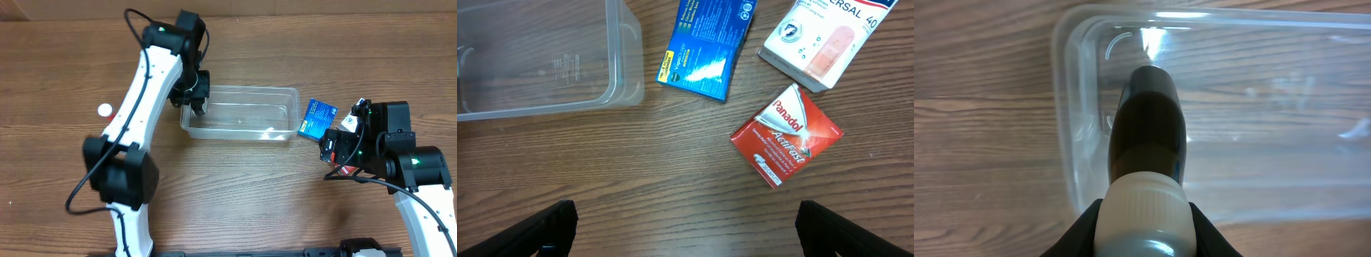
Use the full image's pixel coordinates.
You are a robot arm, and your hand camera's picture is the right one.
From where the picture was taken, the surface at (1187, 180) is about 0.274 m away.
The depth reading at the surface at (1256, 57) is 0.219 m.
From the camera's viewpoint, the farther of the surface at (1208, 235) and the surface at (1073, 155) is the surface at (1073, 155).
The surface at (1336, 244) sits 0.346 m from the camera.
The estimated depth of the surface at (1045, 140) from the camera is 0.239 m.
